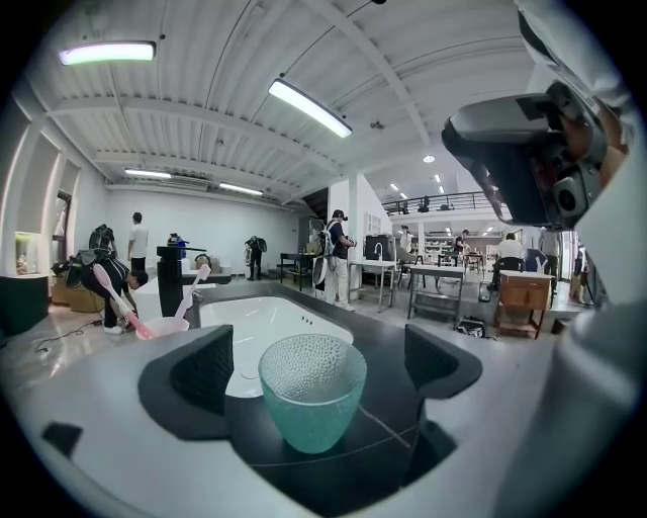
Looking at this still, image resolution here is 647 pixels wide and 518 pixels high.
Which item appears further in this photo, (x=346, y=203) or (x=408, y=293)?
(x=346, y=203)

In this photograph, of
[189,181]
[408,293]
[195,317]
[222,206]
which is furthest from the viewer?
[222,206]

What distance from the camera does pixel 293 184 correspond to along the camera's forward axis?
416.7 cm

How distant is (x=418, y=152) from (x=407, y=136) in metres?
0.320

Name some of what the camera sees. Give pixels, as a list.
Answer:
- cup (310, 390)

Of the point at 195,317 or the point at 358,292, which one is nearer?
the point at 195,317

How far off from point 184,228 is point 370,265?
15.071 ft

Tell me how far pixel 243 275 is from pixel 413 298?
4.488 metres

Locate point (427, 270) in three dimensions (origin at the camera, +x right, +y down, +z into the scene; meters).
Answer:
(1.365, 0.206, 1.786)

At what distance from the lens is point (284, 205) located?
15.716 ft

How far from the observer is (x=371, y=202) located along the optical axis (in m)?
4.583

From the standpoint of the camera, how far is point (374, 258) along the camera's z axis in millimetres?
2752

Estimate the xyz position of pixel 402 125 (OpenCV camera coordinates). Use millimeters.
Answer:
(1209, -1976, 1759)

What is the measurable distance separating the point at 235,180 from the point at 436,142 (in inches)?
178.40

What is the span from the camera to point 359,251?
305.2cm

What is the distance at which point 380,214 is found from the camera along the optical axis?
202.21 inches

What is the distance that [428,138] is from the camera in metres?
1.675

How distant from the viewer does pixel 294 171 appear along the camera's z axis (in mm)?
3403
